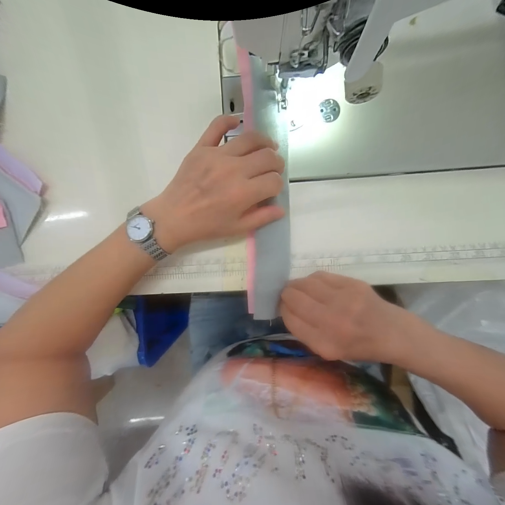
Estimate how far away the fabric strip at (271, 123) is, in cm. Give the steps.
Edges: (252, 20), (269, 320)
Actual size ≈ 32.3 cm
Size in pixels = sqrt((269 - 252)^2 + (320 - 20)^2) = 300 px
Focal length ≈ 220 px
Depth = focal length * actual size / size in pixels = 220 * 32.3 / 300 = 23.7 cm
